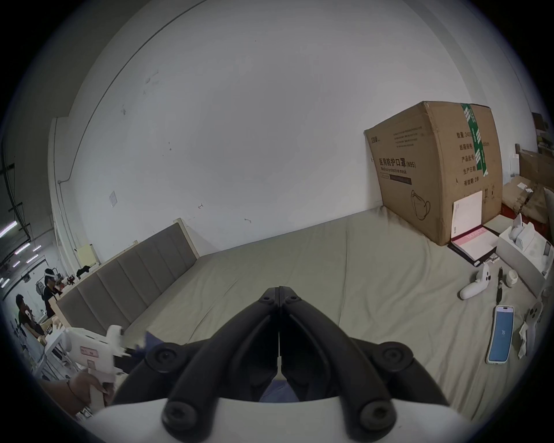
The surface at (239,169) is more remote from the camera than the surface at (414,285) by 28.0 inches.
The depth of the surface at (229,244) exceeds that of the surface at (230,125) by 11.3 inches.
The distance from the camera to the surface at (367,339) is 10.6 inches.
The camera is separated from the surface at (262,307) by 3.3 inches.
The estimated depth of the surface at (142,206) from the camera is 51.2 inches.
